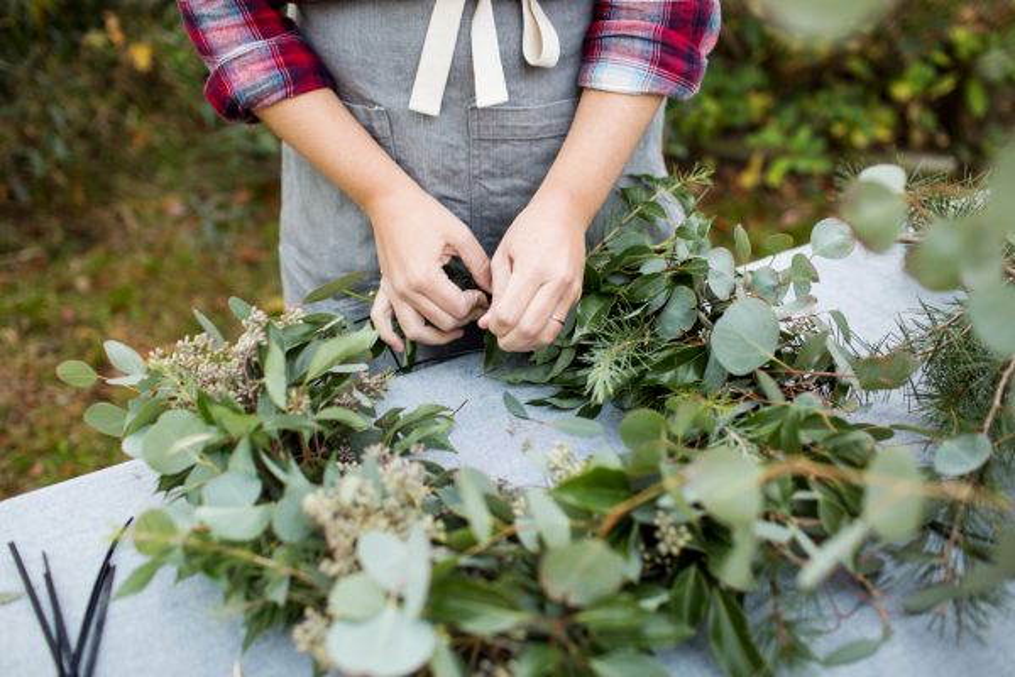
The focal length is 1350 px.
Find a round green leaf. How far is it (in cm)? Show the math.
Location: (582, 572)
Endpoints: (540, 577), (623, 567)
Apparent size = sqrt((623 - 540)**2 + (577 - 567)**2) = 84 px
Actual size ~ 4.7 cm
Distance from the camera = focal length * actual size / apparent size = 1350 * 4.7 / 84 = 75.5 cm
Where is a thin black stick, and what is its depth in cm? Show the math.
Location: (95, 598)
Endpoints: (71, 669), (131, 518)
Apparent size = sqrt((131 - 71)**2 + (669 - 518)**2) = 162 px
Actual size ~ 10.6 cm
Distance from the camera = focal length * actual size / apparent size = 1350 * 10.6 / 162 = 88.3 cm
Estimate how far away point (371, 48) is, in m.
1.149
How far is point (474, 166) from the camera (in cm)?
119.5
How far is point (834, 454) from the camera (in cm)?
87.8
